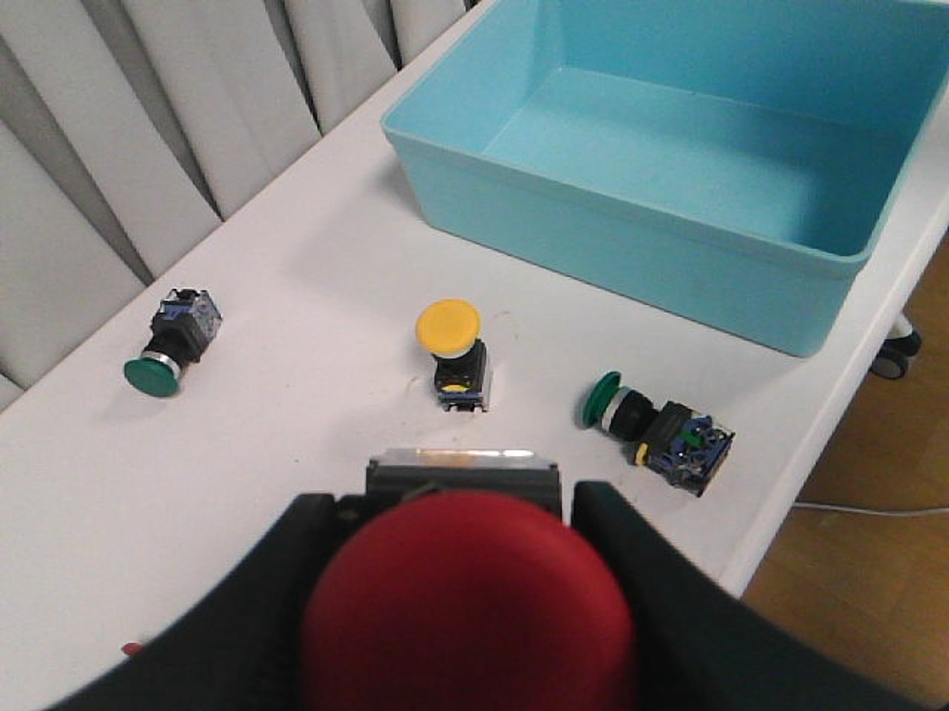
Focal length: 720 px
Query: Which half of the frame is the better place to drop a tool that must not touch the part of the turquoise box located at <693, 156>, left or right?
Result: left
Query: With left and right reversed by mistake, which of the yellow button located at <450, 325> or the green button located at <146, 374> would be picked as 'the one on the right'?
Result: the green button
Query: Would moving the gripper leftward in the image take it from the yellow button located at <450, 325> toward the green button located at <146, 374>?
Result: yes
